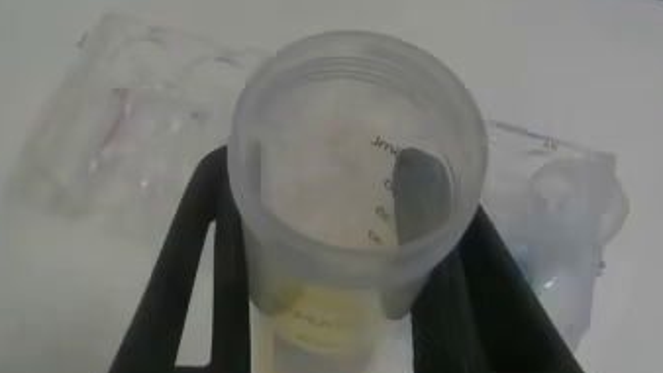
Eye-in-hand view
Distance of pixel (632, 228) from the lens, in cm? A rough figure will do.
It's about 34 cm away.
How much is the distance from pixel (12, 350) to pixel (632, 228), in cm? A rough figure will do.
I get 31 cm.
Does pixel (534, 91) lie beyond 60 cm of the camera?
no
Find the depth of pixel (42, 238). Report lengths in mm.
Depth: 315 mm.
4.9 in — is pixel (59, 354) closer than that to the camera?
no
